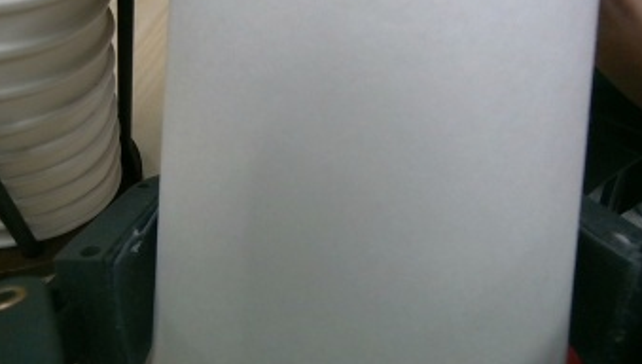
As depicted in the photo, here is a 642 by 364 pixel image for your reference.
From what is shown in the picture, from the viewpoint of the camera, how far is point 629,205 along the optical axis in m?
1.196

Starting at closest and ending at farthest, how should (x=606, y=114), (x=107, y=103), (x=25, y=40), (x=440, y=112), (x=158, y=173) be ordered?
1. (x=440, y=112)
2. (x=25, y=40)
3. (x=107, y=103)
4. (x=158, y=173)
5. (x=606, y=114)

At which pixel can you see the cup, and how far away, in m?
(377, 167), 0.053 m

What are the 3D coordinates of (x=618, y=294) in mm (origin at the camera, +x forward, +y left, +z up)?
(65, -46, -17)

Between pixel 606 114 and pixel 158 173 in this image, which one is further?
pixel 606 114

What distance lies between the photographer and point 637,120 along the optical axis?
328 mm

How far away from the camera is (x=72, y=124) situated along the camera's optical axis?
14.8 centimetres

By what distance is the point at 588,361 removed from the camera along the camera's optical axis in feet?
0.236

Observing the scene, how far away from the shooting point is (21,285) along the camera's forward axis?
0.061 m

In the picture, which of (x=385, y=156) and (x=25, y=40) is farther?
(x=25, y=40)

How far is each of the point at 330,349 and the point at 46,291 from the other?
0.143ft

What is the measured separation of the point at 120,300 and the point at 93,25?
111 millimetres

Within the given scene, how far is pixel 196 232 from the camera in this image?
62mm

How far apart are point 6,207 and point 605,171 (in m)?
0.449

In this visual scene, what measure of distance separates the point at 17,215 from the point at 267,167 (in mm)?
148

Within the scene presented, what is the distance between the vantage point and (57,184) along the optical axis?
0.528 feet

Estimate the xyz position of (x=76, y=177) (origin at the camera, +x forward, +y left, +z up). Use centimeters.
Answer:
(16.8, 10.2, 0.2)

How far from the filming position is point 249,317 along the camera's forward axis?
0.195 ft
